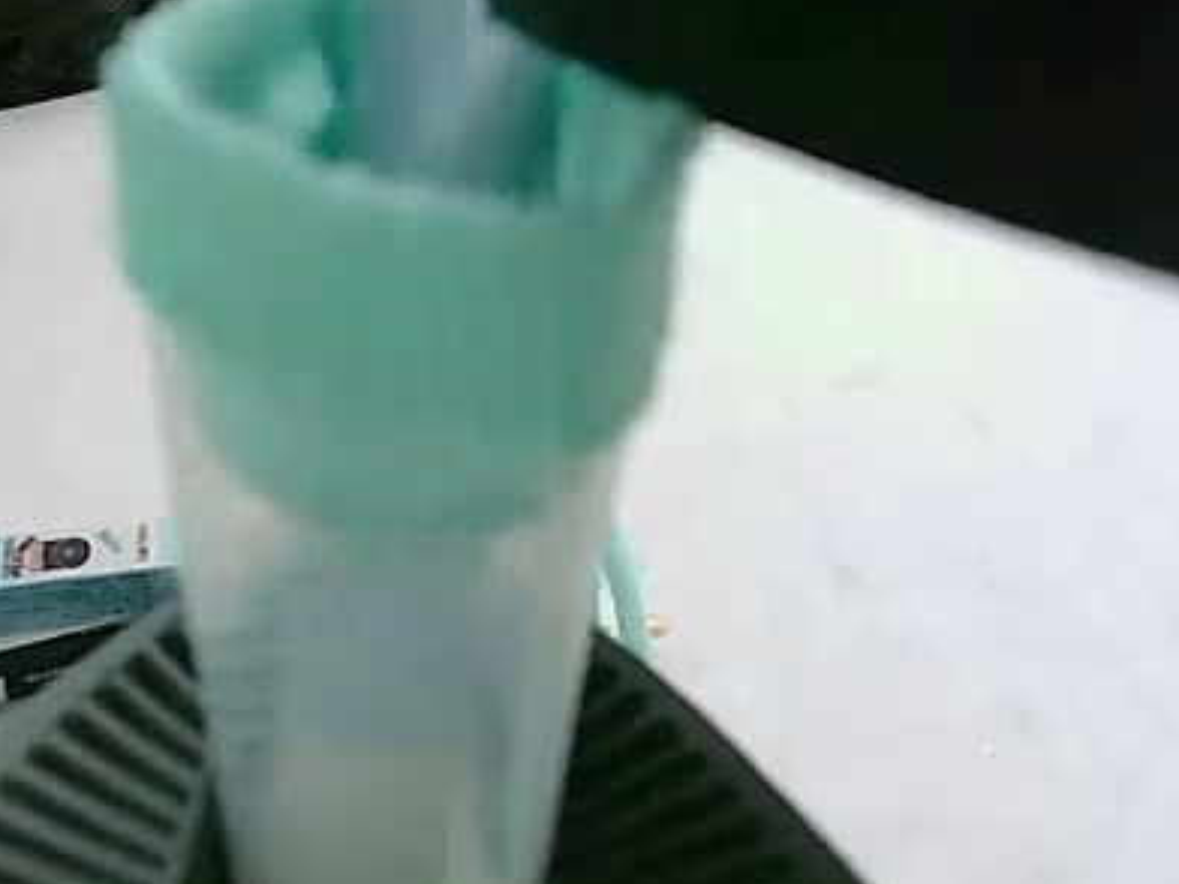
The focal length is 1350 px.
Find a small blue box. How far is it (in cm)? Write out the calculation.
Location: (40, 578)
Edge pixels: (44, 534), (53, 627)
Size in pixels = √((53 − 44)² + (627 − 534)²) = 93 px
Physical size ≈ 2.1 cm
Distance from the camera = focal length × physical size / size in pixels = 1350 × 2.1 / 93 = 30.5 cm
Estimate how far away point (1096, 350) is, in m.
0.399
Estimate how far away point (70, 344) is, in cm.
38.9
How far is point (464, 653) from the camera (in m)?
0.079
